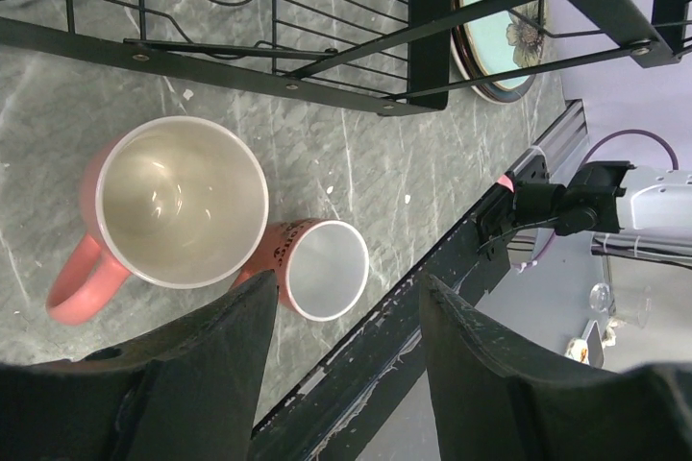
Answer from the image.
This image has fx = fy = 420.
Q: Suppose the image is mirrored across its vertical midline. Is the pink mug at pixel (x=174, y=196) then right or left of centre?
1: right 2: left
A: 1
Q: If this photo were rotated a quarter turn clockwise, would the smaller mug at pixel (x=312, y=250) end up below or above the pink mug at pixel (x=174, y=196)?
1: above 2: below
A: 2
